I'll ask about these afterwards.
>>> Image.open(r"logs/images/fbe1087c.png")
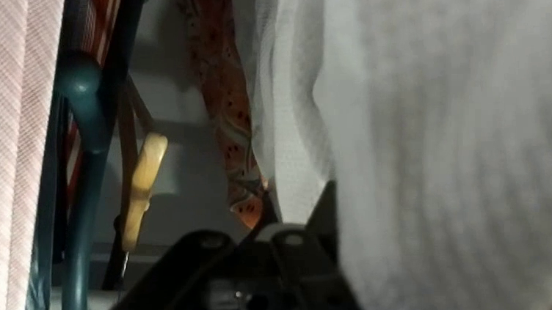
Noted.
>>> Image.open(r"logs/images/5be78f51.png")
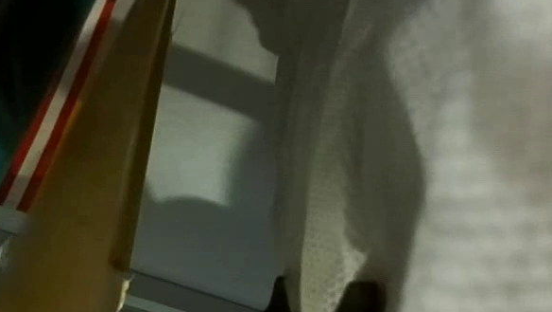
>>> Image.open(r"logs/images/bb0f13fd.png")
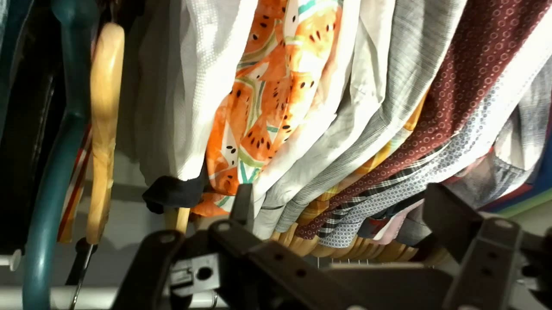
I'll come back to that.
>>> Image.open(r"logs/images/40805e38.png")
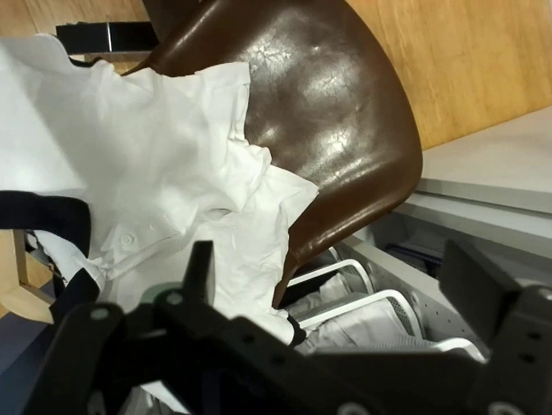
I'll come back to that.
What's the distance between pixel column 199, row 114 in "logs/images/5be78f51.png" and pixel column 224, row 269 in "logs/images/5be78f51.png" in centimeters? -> 13.3
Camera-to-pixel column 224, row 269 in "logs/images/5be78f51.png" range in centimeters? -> 57.0
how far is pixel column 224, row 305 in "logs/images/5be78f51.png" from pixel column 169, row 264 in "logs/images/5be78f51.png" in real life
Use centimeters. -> 5.8
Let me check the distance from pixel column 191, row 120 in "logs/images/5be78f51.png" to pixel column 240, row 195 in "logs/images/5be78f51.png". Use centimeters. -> 7.2
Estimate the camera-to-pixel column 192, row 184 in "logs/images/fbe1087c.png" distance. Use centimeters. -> 79.2
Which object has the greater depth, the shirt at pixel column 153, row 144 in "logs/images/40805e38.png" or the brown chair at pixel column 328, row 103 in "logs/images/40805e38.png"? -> brown chair
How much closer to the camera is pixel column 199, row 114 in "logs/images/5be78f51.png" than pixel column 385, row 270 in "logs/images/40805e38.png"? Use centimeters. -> 26.7
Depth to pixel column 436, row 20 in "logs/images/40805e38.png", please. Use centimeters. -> 131.3
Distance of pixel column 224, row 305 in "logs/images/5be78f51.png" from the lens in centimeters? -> 57.4
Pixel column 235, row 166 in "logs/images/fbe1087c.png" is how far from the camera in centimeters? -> 69.3
